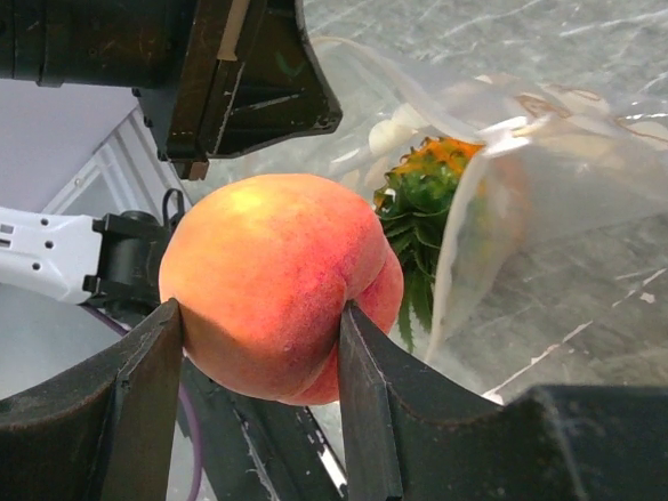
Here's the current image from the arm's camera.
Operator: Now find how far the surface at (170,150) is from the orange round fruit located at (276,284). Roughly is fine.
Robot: 76mm
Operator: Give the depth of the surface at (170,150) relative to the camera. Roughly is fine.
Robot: 171mm
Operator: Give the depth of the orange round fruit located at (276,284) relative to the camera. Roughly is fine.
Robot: 127mm
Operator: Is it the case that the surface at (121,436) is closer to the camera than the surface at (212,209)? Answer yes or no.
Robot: yes
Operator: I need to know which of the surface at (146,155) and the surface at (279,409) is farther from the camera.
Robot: the surface at (146,155)
